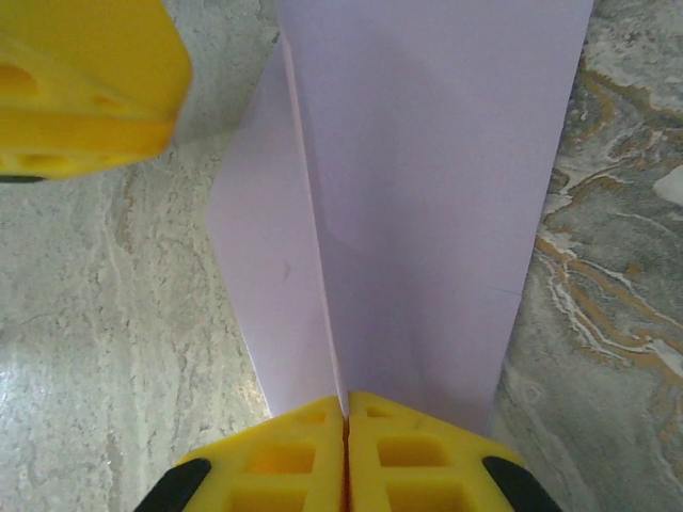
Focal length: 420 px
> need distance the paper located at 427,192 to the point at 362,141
26mm
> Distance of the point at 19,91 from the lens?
69mm
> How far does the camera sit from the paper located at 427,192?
110mm
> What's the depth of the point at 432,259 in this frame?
105mm
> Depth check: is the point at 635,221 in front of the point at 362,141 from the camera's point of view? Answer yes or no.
yes
